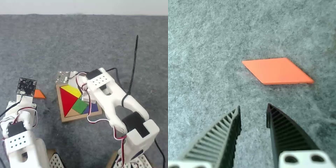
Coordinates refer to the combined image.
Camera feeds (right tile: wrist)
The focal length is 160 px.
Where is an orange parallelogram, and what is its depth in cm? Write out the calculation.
Position in the image: (278, 71)
Edges: (277, 58), (278, 84)
Size in the image = sqrt((278 - 277)^2 + (84 - 58)^2) = 26 px
Physical size: about 2.5 cm
Distance from the camera = focal length * physical size / size in the image = 160 * 2.5 / 26 = 15.4 cm
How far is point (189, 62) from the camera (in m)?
0.196
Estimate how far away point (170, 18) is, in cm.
22.4
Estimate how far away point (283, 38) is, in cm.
16.2
